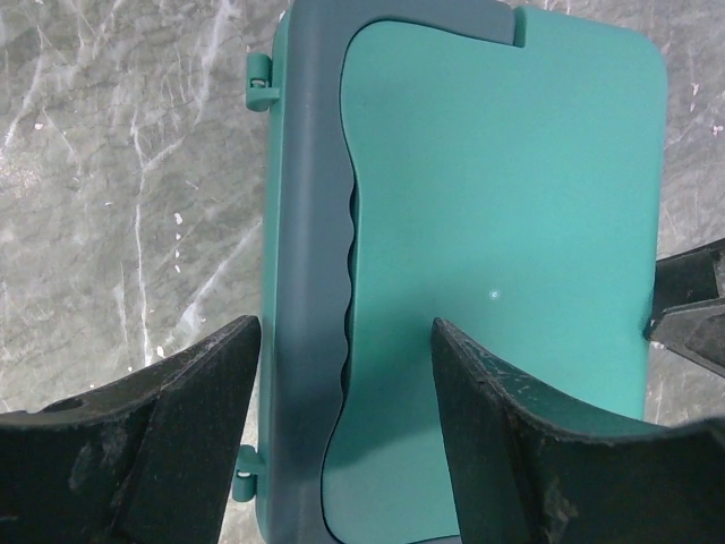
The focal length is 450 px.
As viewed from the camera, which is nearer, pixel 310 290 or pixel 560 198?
pixel 310 290

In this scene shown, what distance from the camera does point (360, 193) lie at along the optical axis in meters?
0.142

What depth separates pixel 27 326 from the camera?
9.94 inches

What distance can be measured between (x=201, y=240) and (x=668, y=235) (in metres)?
0.371

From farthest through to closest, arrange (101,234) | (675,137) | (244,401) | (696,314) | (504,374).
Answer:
(675,137) → (101,234) → (696,314) → (244,401) → (504,374)

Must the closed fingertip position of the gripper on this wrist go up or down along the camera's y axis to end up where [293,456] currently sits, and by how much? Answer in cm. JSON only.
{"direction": "down", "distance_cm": 3.9}

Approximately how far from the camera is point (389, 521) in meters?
0.151

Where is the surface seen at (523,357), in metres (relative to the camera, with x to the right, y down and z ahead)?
(0.059, 0.030, 0.161)

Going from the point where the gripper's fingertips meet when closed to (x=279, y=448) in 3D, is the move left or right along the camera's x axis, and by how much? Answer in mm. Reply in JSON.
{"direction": "left", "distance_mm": 27}

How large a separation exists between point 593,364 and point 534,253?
51 millimetres

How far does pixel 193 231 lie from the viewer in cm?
27.3

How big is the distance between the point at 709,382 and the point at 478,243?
0.374 meters

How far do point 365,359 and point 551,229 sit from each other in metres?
0.082

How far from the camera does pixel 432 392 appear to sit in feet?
0.498

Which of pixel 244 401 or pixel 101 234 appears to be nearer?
pixel 244 401

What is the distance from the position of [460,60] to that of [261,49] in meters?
0.177

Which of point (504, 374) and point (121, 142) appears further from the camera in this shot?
point (121, 142)

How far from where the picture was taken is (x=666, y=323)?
16.4 centimetres

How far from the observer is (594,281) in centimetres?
16.7

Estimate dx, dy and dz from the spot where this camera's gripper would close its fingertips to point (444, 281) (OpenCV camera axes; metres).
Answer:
(0.027, -0.017, 0.001)

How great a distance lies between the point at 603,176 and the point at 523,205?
36 mm

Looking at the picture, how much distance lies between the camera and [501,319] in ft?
0.516

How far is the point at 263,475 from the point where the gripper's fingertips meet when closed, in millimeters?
60

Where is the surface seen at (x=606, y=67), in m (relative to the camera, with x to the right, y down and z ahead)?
(0.091, -0.077, 0.163)

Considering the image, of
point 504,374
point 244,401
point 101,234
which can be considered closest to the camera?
point 504,374

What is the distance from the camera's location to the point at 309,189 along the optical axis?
0.451ft

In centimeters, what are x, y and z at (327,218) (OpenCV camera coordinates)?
(-1.0, -1.8, 13.9)
